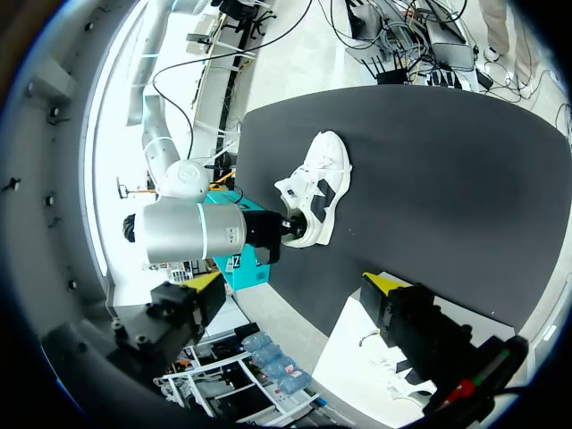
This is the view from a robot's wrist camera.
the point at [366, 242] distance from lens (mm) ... 392
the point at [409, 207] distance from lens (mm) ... 312
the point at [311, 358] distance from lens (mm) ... 1676
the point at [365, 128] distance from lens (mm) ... 370
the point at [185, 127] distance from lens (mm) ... 2574
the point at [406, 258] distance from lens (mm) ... 319
